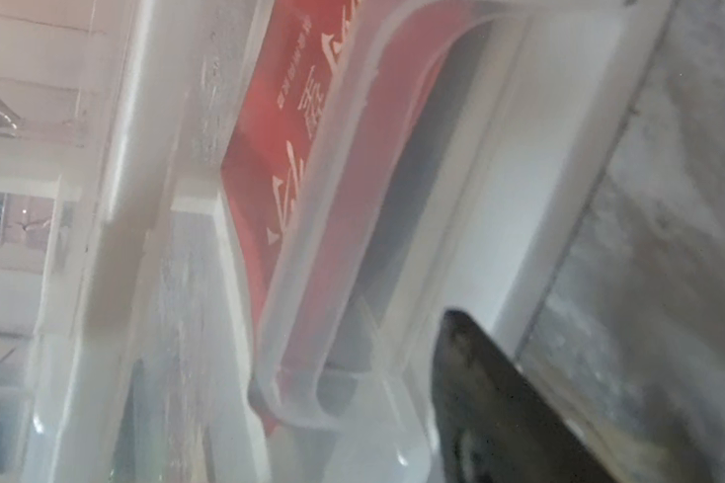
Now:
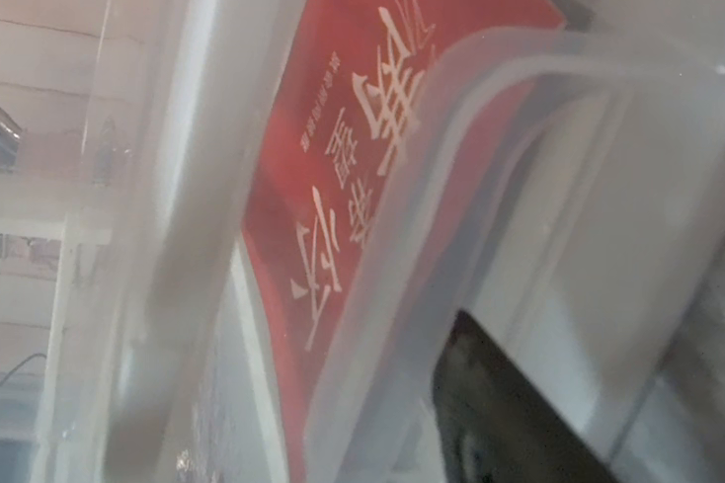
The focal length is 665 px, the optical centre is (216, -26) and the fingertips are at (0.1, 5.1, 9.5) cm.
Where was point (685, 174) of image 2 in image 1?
[579, 89]
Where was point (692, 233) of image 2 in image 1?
[587, 139]
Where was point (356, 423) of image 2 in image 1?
[300, 312]
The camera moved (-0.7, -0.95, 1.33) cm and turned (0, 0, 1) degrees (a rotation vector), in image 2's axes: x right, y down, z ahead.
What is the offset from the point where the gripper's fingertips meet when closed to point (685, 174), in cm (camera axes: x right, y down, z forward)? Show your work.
Match in image 1: (579, 89)
Lens distortion: small
With the camera's turn undone = (579, 89) rotated by (0, 0, -1) degrees = (581, 83)
Parallax in x = 581 - 685 = -104 px
Pixels from centre = 581 - 216 = 365 px
Depth = (focal length * move right - pixels from centre * move ahead) / parallax = (665 * (-0.7) - 365 * 1.33) / (-104) = (-465.5 - 485.45) / (-104) = -950.95 / (-104) = 9.1 cm
Right of the camera ≈ 6.5 cm
Down from the camera ≈ 2.6 cm
From the fingertips = (right, down, depth) - fingertips = (6.5, 2.6, 9.1) - (0.1, 5.1, 9.5) = (6.4, -2.5, -0.4) cm
Between the fingers? no
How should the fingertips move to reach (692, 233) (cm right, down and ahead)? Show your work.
Match in image 1: (587, 139)
Lens distortion: small
With the camera's turn undone = (587, 139) rotated by (0, 0, -1) degrees = (590, 133)
Parallax in x = 590 - 692 = -102 px
Pixels from centre = 590 - 216 = 374 px
Depth = (focal length * move right - pixels from centre * move ahead) / parallax = (665 * (-0.7) - 374 * 1.33) / (-102) = (-465.5 - 497.42) / (-102) = -962.92 / (-102) = 9.4 cm
Right of the camera ≈ 6.8 cm
Down from the camera ≈ 3.4 cm
From the fingertips = (right, down, depth) - fingertips = (6.8, 3.4, 9.4) - (0.1, 5.1, 9.5) = (6.7, -1.7, -0.1) cm
Between the fingers? no
